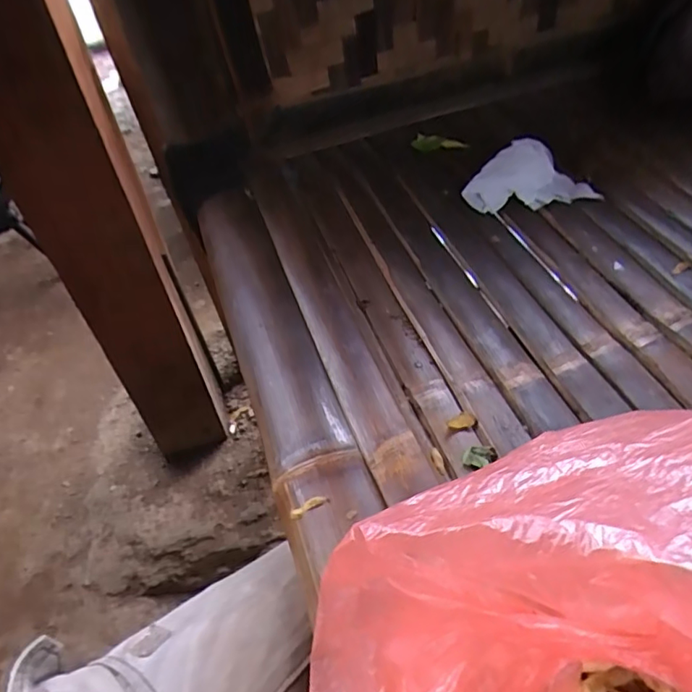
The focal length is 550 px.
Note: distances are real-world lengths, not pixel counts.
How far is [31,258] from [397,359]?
1.301 metres

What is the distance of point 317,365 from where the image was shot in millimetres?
381

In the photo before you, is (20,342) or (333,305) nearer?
(333,305)

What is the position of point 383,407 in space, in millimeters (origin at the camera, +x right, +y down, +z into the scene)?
(24, 39, 346)

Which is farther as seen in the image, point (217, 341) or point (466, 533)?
point (217, 341)

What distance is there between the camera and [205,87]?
594 millimetres

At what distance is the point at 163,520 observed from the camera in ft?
2.907

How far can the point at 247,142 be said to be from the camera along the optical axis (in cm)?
56.4

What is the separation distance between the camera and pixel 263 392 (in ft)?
1.256

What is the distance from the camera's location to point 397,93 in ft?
1.971

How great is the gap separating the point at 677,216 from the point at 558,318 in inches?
6.08

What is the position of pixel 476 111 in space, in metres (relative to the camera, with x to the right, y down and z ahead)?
(0.146, -0.261, 0.610)

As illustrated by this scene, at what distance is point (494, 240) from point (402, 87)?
0.831 ft

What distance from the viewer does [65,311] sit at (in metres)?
1.234

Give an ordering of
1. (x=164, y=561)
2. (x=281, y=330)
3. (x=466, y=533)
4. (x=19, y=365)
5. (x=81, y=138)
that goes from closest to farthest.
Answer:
(x=466, y=533), (x=281, y=330), (x=81, y=138), (x=164, y=561), (x=19, y=365)

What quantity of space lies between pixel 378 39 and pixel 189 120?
0.260m

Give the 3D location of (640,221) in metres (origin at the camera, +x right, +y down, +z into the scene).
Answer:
(0.241, -0.102, 0.449)

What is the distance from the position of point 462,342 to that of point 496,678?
22.5 cm

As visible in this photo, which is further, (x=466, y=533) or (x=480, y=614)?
(x=480, y=614)

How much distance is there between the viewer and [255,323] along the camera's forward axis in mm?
420

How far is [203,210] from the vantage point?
21.06 inches

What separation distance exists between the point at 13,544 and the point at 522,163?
0.973 metres

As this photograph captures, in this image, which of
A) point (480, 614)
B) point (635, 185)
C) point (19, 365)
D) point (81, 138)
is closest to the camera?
point (480, 614)
